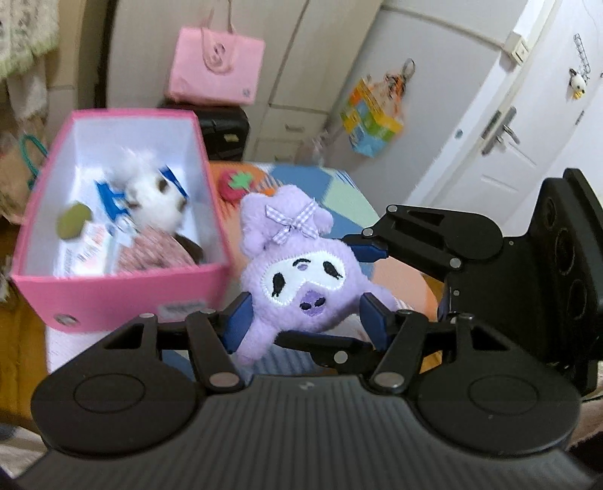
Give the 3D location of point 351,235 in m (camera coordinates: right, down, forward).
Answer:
(0.033, 0.002, 0.193)

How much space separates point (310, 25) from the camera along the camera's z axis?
92.5 cm

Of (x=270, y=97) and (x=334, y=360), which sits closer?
(x=334, y=360)

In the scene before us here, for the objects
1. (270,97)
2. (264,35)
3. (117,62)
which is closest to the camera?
(117,62)

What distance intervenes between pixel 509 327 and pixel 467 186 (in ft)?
3.497

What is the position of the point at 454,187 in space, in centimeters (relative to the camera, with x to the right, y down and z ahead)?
(58.4, -17.4, 97.8)

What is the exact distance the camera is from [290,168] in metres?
0.580

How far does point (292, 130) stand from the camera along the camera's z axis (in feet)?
4.403

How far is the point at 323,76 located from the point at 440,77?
21.96 inches

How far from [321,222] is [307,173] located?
0.426 meters

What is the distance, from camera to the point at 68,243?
0.269 m

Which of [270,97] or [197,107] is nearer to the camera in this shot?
[197,107]

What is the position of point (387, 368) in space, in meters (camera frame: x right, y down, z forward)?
(0.021, 0.034, 0.063)

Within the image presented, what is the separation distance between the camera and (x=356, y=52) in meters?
1.115

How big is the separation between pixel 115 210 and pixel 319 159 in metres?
1.158

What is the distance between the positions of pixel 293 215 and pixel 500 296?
0.136 meters

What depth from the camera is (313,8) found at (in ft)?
2.841

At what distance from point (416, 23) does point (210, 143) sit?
3.151ft

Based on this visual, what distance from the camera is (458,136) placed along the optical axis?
80.7cm

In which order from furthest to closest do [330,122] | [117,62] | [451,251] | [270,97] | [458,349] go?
[330,122], [270,97], [117,62], [451,251], [458,349]

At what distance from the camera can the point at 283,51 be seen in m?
0.981

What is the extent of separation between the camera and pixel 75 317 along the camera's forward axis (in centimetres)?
19.2

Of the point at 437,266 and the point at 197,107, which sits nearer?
the point at 437,266
